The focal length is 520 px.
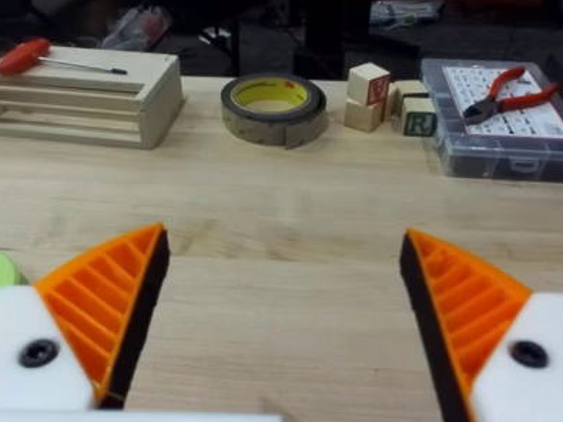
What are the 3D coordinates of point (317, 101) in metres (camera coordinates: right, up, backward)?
(0.037, 0.113, -0.540)

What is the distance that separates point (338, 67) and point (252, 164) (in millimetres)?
1132

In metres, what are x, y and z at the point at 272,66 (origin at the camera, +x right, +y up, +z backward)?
(-0.045, 0.757, -2.734)

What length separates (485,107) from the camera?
500 mm

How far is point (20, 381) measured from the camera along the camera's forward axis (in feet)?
0.373

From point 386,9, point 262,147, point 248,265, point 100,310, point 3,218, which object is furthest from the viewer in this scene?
point 386,9

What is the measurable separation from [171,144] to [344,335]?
0.909ft

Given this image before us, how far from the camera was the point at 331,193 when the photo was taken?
18.34 inches

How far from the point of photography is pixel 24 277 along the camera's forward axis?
381mm

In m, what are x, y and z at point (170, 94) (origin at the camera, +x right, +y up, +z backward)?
(-0.117, 0.122, -0.548)

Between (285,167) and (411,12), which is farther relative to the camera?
(411,12)

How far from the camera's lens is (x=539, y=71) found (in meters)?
0.586

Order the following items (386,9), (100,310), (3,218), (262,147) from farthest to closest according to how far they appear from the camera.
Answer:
(386,9) > (262,147) > (3,218) > (100,310)

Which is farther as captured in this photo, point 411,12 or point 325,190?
point 411,12

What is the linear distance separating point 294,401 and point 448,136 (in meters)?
0.289

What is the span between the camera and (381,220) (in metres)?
0.439

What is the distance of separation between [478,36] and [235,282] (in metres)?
3.069

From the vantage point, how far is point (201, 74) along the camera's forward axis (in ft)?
8.567

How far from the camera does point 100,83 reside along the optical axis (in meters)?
0.512

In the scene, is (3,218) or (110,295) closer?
(110,295)

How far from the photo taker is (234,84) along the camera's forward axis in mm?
573

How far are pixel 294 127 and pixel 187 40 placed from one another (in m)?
2.644

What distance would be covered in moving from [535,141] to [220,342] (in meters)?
0.333
